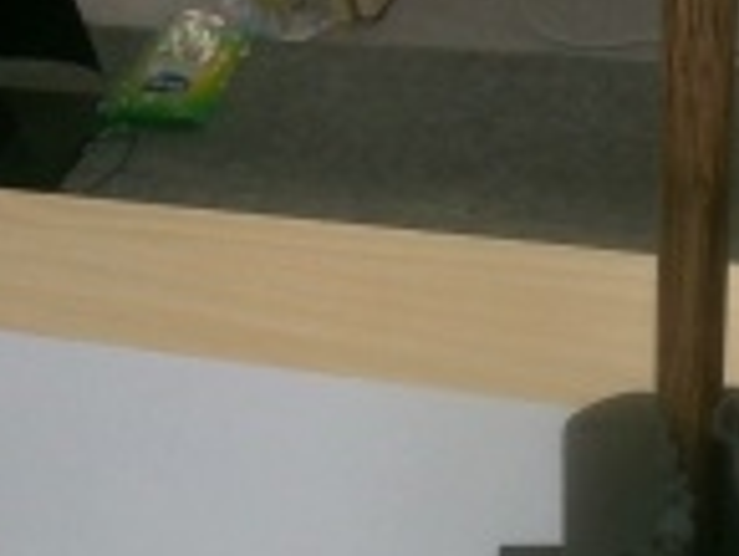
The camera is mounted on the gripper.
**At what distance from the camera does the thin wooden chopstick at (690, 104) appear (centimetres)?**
7.6 centimetres.

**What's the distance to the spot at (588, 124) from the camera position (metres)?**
1.577 metres.

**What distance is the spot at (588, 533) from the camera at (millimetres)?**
78 millimetres.

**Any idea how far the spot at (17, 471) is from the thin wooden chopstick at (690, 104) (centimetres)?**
35.0 centimetres.

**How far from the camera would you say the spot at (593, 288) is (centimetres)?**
41.7 centimetres.

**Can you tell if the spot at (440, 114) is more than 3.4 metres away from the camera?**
No.

